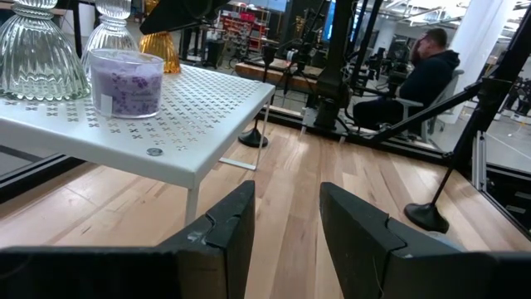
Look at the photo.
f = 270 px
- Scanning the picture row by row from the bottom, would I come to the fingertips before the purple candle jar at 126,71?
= yes
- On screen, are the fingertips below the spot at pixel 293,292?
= no
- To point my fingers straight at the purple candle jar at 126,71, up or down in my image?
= up
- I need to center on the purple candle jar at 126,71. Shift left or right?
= left
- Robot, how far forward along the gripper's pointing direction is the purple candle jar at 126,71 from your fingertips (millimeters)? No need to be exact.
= 116
